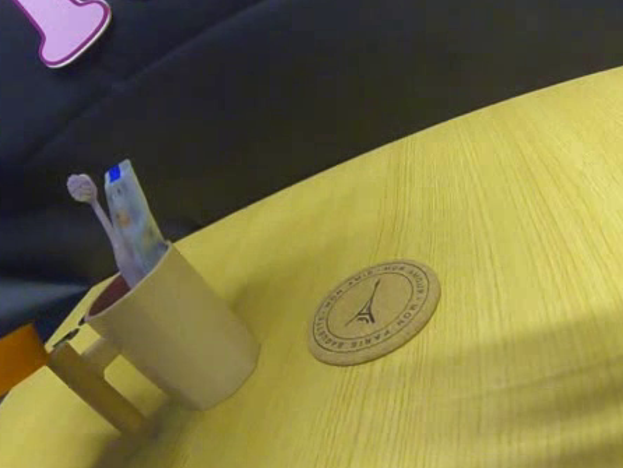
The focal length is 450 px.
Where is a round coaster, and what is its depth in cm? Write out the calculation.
Pixel: (373, 313)
Opposite edges: (309, 344), (437, 280)
Span in pixels = √((437 − 309)² + (344 − 280)²) = 143 px
Real span ≈ 9.5 cm
Depth = focal length × real span / span in pixels = 450 × 9.5 / 143 = 29.9 cm
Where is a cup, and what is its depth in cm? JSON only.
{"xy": [162, 320], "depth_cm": 26.9}
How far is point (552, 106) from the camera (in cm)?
37.1
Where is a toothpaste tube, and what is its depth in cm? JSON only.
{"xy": [130, 215], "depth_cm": 26.7}
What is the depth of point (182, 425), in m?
0.302
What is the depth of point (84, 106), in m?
0.466
